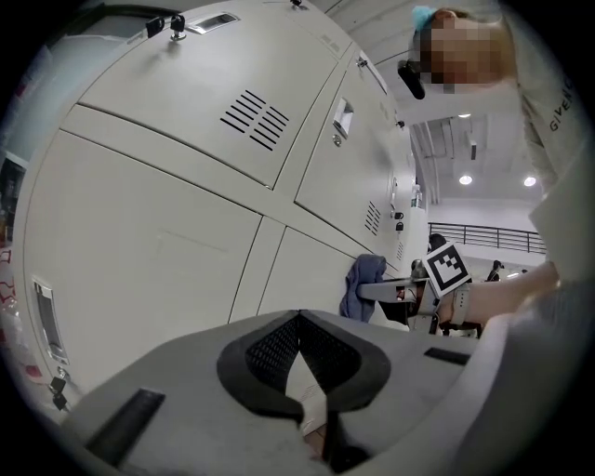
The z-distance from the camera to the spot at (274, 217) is 15.4 centimetres.
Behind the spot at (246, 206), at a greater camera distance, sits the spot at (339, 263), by 9.9 centimetres.
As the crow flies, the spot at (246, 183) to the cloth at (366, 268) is 23.8 centimetres.
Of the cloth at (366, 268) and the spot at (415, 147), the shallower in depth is the cloth at (366, 268).
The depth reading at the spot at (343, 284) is 24.7 centimetres.
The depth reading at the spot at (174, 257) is 9.8 centimetres.
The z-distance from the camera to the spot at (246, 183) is 13.2 centimetres.
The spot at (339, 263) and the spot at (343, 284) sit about 4.6 centimetres from each other.
